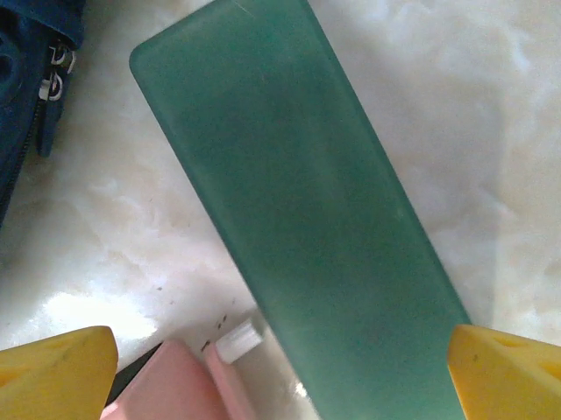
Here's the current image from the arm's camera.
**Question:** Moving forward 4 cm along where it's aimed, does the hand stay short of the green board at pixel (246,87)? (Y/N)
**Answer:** Y

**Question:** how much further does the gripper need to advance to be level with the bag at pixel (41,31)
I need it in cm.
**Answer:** About 6.0 cm

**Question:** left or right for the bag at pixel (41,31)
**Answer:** Left

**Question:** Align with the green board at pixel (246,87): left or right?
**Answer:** Left

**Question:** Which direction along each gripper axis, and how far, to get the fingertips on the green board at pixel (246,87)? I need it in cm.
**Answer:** 1.3 cm left, 5.9 cm up and 6.3 cm forward

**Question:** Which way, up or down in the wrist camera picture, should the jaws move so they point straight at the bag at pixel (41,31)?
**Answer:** Up

